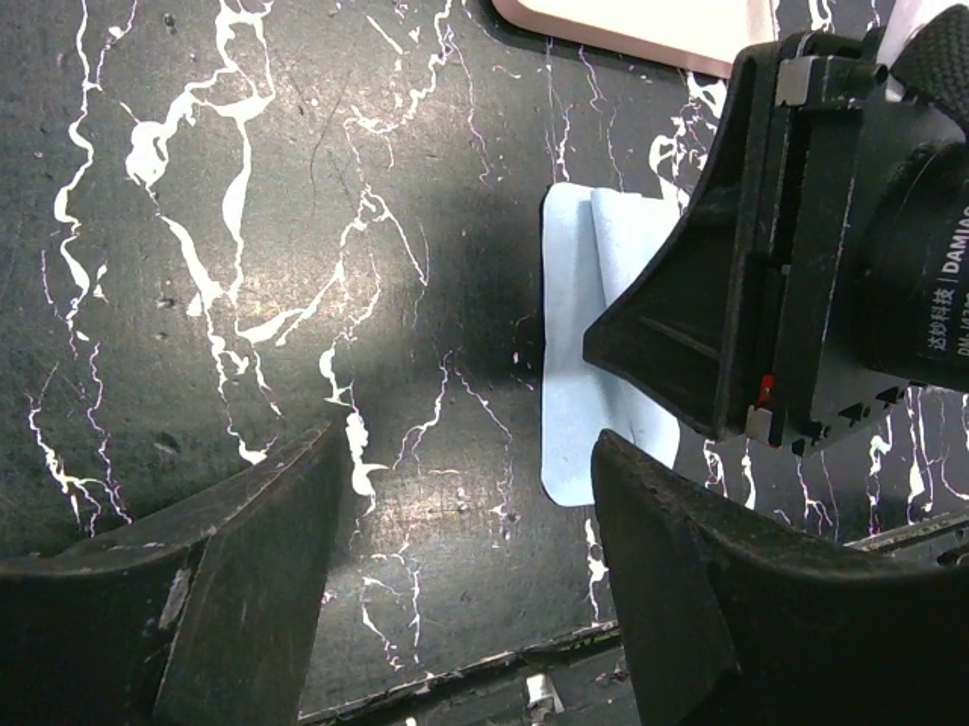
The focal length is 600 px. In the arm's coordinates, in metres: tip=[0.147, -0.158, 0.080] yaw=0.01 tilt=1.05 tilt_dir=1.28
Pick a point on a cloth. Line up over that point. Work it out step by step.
Cloth: pixel (576, 407)
Going straight down, the gripper lands at: (380, 438)
Gap right in the picture ≈ 0.083 m
Gap up in the picture ≈ 0.013 m
Picture right, in the arm's axes = (cos(yaw), sin(yaw)) = (cos(0.01), sin(0.01)) = (1.000, 0.010)
Picture up, in the arm's axes = (-sin(yaw), cos(yaw)) = (-0.010, 1.000)
Move = gap right * picture right + gap up * picture up = 0.083 * (1.000, 0.010) + 0.013 * (-0.010, 1.000) = (0.083, 0.014) m
Goal = tip + move = (0.147, -0.158) + (0.083, 0.014) = (0.230, -0.144) m
Length of the move = sqrt(0.083^2 + 0.014^2) = 0.084 m
Lined up already (within 0.02 m)? 0.084 >= 0.02, so no
